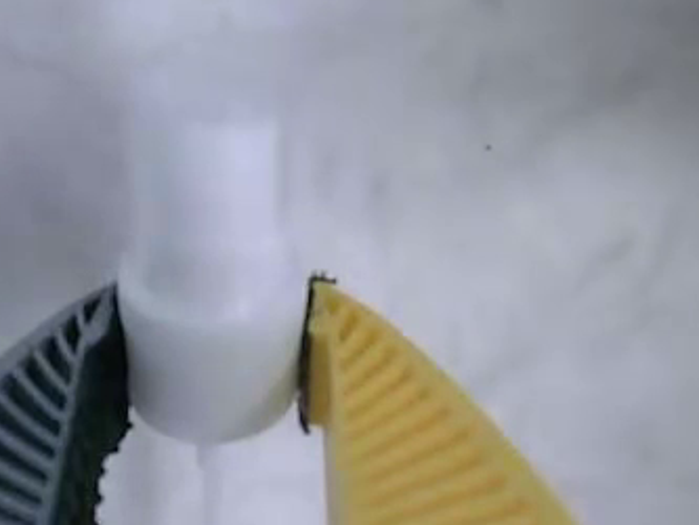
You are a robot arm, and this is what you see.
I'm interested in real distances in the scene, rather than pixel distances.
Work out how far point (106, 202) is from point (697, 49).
9.2 centimeters.
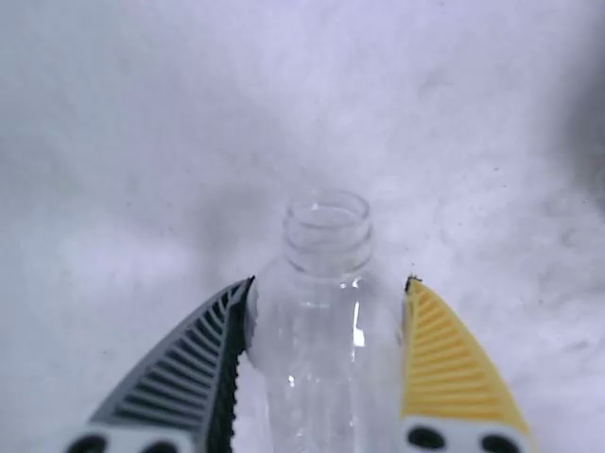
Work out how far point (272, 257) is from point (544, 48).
9.6 centimeters.
